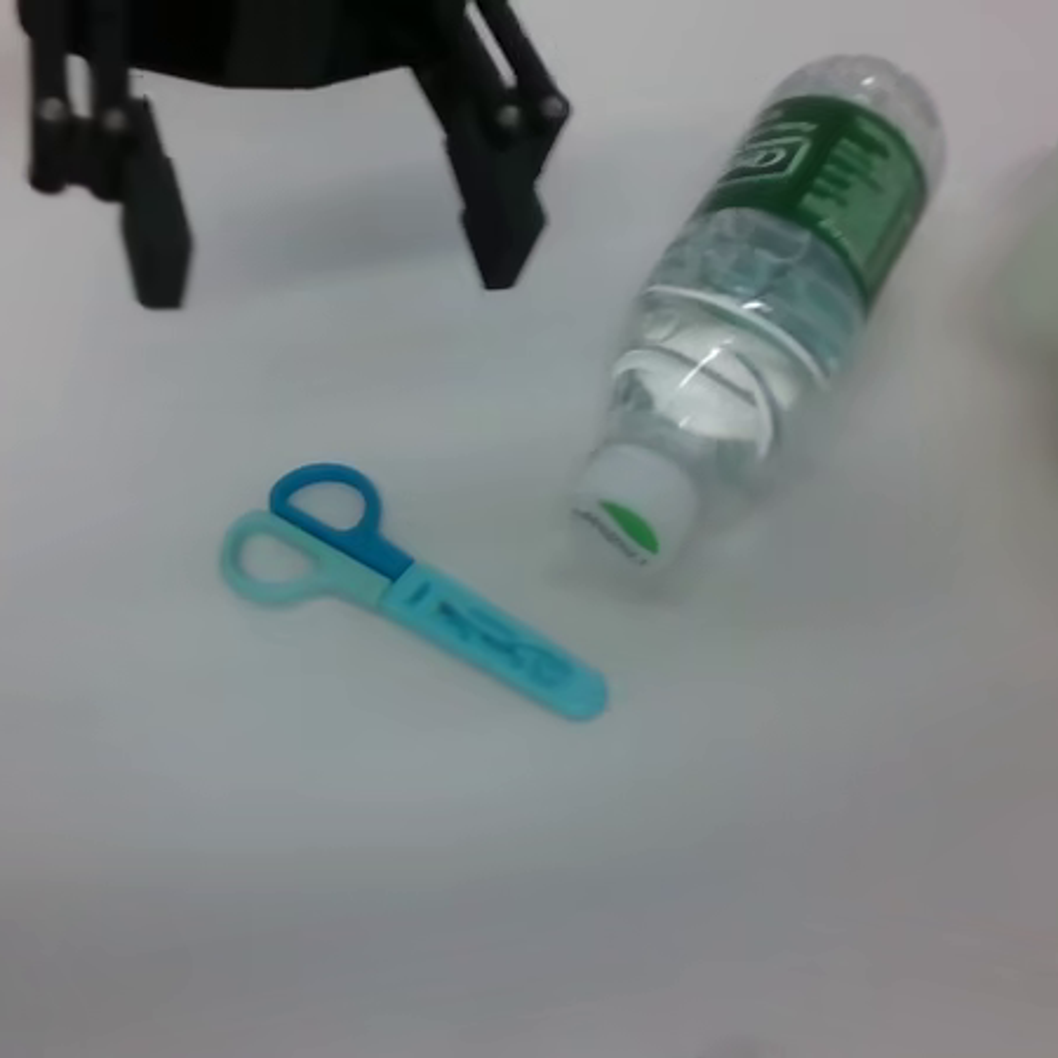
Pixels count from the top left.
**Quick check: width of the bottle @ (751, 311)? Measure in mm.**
My estimate is 58 mm.

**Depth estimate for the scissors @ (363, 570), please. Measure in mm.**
It's about 399 mm away.

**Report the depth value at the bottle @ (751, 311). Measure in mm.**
The depth is 381 mm.

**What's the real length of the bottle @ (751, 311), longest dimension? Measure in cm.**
Around 16.8 cm long.

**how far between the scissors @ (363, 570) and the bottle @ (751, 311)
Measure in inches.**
I get 5.0 in.

